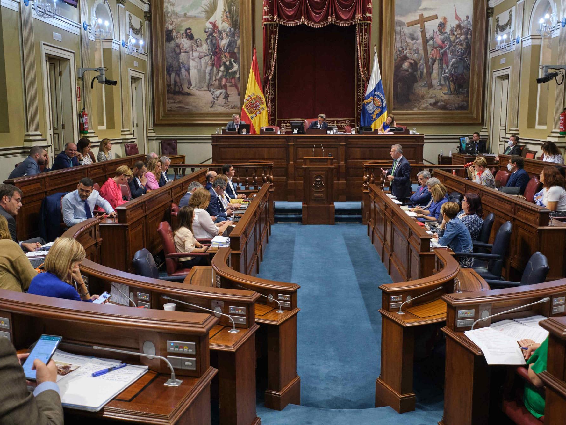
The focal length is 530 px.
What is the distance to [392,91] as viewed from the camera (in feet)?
47.3

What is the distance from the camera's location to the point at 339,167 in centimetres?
1059

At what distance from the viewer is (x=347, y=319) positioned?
513cm

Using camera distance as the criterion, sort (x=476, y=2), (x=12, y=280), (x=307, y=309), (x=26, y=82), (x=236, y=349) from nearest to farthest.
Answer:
(x=236, y=349), (x=12, y=280), (x=307, y=309), (x=26, y=82), (x=476, y=2)

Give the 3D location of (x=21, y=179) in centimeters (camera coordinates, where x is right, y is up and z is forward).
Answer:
(-294, 38, 592)

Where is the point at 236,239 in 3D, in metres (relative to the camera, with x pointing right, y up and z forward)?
(-0.42, -0.24, 4.69)

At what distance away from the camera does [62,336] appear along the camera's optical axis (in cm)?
224

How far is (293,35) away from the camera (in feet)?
47.5

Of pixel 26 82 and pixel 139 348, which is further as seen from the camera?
pixel 26 82

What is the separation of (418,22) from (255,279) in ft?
41.6

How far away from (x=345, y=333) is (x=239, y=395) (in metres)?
2.18

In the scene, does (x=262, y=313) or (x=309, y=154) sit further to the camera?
(x=309, y=154)

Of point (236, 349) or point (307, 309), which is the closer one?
point (236, 349)

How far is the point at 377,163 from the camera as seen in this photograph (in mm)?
9980

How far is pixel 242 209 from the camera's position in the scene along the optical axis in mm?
7034

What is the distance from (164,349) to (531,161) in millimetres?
8665

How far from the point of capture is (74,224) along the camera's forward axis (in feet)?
18.8

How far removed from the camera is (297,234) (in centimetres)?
877

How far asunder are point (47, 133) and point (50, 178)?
10.5 feet

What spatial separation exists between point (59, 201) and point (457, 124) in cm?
1152

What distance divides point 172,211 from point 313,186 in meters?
3.27

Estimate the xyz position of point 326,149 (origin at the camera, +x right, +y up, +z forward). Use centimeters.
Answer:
(88, 127, 1062)

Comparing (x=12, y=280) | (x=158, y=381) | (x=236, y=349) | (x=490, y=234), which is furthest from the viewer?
(x=490, y=234)
